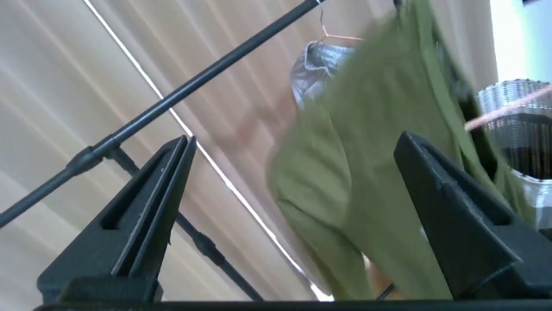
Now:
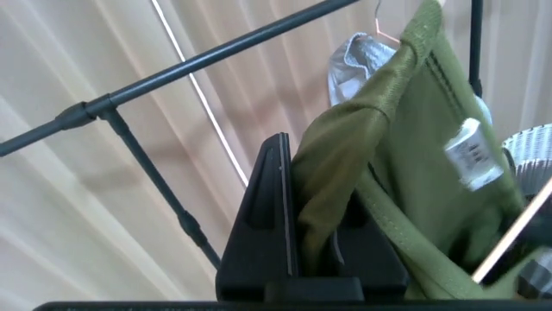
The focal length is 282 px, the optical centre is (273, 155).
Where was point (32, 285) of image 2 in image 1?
out of view
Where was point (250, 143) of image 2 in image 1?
[240, 165]
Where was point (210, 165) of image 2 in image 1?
[207, 193]
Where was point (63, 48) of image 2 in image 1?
[53, 112]
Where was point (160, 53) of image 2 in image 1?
[143, 98]
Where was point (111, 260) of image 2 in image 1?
out of view
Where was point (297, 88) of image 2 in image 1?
[270, 106]
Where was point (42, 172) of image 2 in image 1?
[45, 239]
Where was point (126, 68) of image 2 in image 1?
[113, 118]
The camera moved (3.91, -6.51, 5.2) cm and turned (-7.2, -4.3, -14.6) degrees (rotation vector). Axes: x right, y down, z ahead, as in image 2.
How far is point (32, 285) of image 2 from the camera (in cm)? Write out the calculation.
Same point in image 1: out of view, so can't triangulate
Estimated depth ~ 84.9 cm
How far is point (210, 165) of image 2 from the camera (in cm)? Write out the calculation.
Same point in image 1: (207, 193)
Lens distortion: small
Without the rotation = (207, 193) rotated by (7.2, 4.3, 14.6) degrees = (226, 143)
Parallax in y = 143 - 165 = -22 px
Pixels from centre = 143 - 155 = -12 px
Depth = (focal length * move down - pixels from centre * move ahead) / parallax = (282 * (-6.51) - (-12) * 5.2) / (-22) = (-1835.82 - (-62.4)) / (-22) = -1773.42 / (-22) = 80.6 cm
